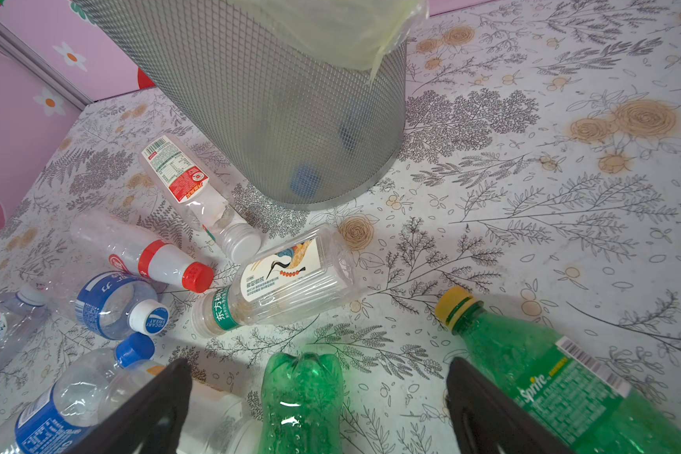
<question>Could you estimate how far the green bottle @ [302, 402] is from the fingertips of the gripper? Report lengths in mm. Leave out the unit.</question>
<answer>108</answer>
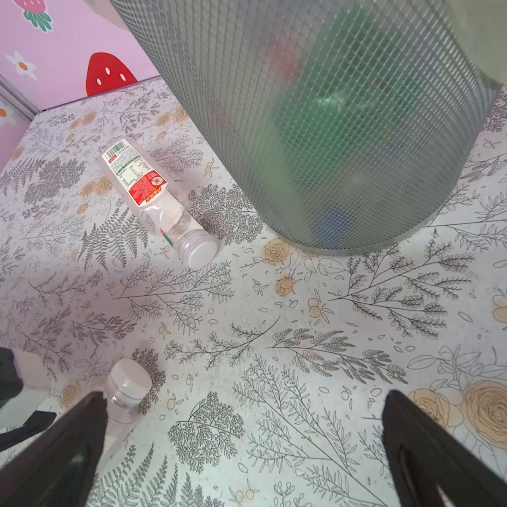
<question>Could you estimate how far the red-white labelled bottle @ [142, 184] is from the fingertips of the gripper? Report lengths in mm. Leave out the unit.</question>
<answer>297</answer>
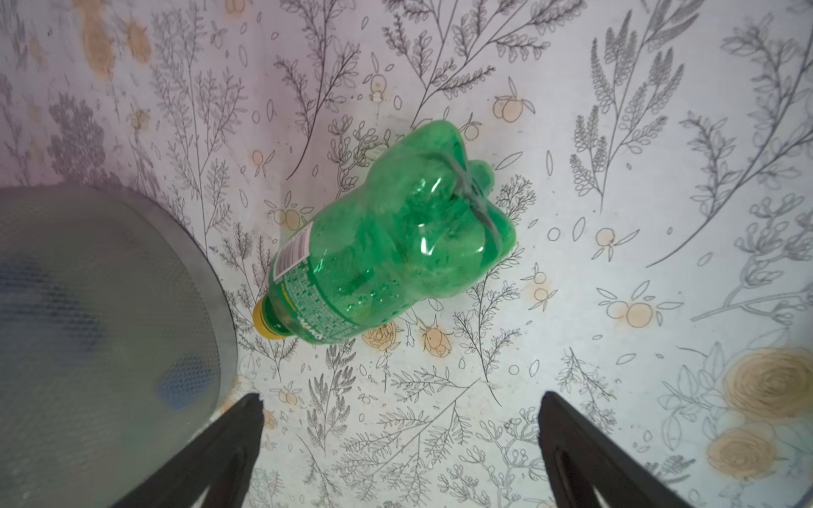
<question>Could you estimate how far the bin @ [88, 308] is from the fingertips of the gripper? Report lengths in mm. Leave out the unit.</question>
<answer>175</answer>
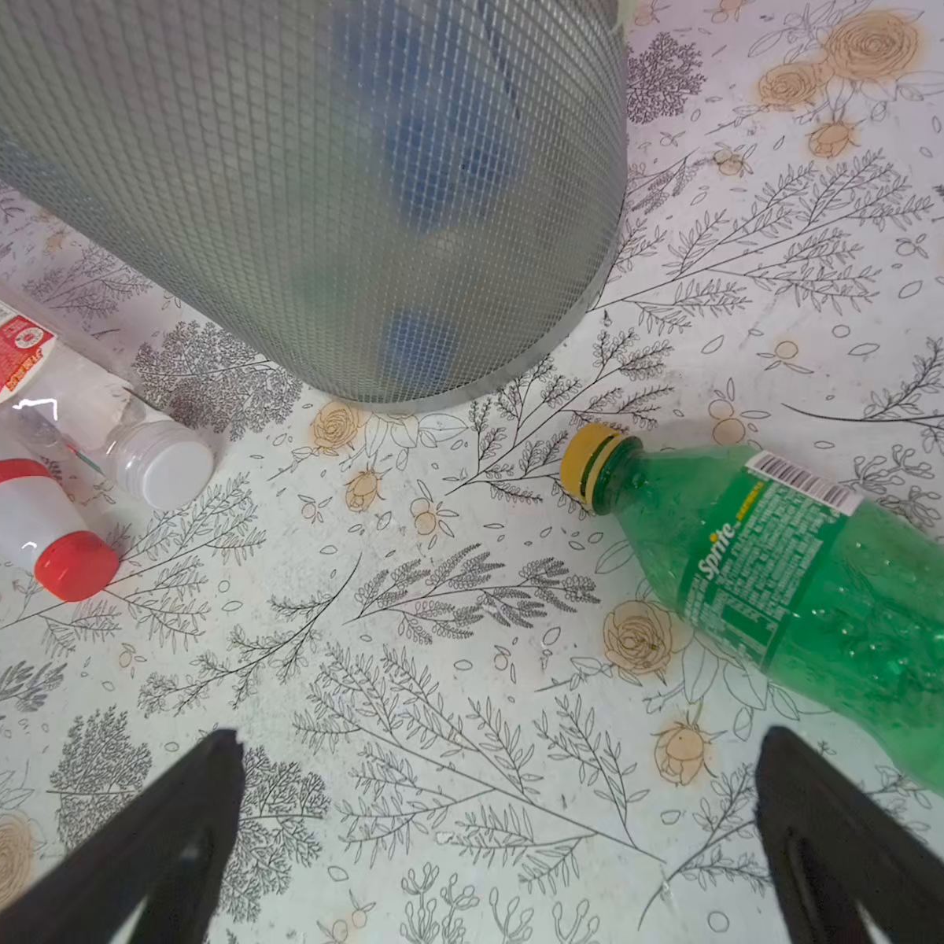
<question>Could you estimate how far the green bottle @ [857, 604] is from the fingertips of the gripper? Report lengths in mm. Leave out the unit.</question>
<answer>107</answer>
